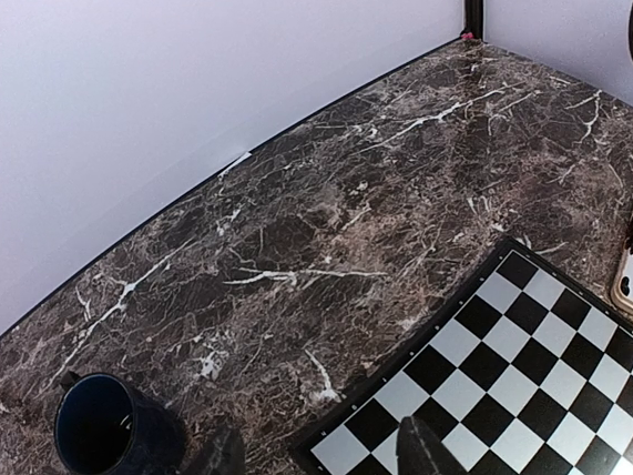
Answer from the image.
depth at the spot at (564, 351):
0.260 m.
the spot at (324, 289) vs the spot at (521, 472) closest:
The spot at (521, 472).
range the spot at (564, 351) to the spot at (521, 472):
0.106 m.
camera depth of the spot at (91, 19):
0.326 m.
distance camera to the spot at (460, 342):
0.290 m.
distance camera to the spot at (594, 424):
0.216 m.
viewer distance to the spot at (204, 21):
0.411 m.
